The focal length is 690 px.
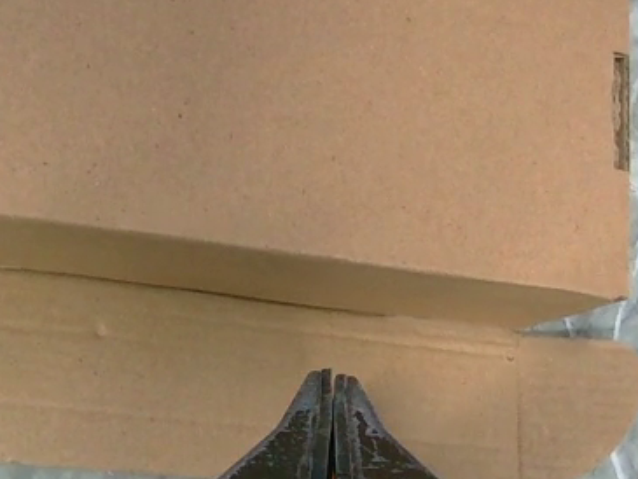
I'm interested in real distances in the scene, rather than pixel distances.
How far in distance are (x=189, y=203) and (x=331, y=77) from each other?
4.1cm

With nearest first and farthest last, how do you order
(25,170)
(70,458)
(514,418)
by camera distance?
(25,170), (70,458), (514,418)

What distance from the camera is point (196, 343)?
17.8cm

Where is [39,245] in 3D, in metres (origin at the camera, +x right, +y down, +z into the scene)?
(-0.060, 0.002, 0.149)

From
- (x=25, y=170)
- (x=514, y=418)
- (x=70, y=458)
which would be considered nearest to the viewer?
(x=25, y=170)

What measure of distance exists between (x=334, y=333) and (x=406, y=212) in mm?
52

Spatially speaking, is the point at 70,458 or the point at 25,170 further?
the point at 70,458

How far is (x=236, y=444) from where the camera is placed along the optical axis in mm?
173

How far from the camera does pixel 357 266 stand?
0.14 m

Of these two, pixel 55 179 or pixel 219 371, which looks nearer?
pixel 55 179

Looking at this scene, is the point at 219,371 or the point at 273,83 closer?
the point at 273,83

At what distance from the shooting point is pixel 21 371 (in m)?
0.17

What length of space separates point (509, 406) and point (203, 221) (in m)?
0.11

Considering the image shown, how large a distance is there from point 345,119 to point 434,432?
3.50 inches

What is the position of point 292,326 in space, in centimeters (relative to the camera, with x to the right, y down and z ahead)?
(-0.7, 2.3, 18.4)

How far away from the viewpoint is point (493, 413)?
18.7 cm

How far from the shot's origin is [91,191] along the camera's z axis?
0.439 feet

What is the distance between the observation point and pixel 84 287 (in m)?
0.18

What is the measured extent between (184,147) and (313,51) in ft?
0.12

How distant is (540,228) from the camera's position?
15.1 cm

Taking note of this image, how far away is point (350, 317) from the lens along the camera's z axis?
0.19 meters

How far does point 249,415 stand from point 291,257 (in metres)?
0.06

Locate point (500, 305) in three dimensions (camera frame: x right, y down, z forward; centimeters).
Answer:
(4.5, 1.6, 16.6)
